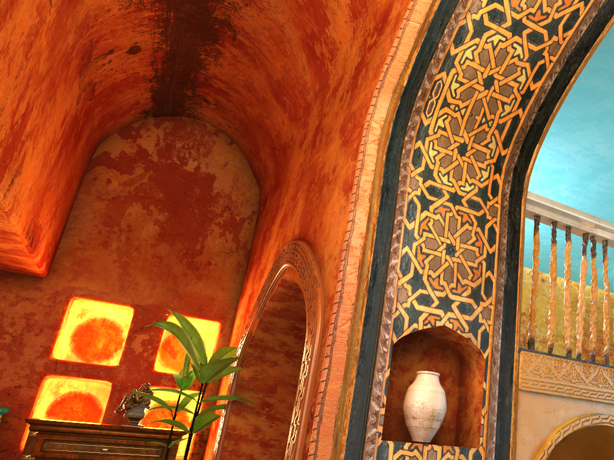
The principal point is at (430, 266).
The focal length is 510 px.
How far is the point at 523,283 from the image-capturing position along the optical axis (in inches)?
362

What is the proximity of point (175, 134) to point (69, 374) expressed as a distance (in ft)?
10.5

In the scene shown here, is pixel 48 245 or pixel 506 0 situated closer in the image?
pixel 506 0

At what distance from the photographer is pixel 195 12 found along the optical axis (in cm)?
507

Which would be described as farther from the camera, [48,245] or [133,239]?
[133,239]

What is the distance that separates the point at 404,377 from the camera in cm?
308

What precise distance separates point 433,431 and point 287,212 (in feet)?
10.2

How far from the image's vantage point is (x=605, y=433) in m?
3.74

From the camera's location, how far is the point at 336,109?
430 centimetres

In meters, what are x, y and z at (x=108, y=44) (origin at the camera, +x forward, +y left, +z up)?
(4.83, 3.08, 2.11)

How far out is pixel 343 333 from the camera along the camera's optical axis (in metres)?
2.68

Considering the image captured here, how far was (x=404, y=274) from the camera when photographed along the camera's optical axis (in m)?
2.94

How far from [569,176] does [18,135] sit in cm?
514

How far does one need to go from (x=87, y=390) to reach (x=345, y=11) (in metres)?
5.44

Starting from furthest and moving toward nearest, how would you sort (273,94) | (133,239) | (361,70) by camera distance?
(133,239)
(273,94)
(361,70)

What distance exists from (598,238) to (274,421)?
3.73 m

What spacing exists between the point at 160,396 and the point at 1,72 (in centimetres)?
471

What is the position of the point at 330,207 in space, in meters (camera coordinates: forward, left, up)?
(3.66, 0.72, 0.42)

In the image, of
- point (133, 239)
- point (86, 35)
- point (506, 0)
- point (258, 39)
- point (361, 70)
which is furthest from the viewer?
point (133, 239)

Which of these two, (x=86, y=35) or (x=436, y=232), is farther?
(x=86, y=35)

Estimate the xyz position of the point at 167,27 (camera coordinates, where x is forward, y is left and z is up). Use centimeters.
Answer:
(515, 269, 242)

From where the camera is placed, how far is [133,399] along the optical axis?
5.57 metres

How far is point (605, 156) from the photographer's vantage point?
5.54 m
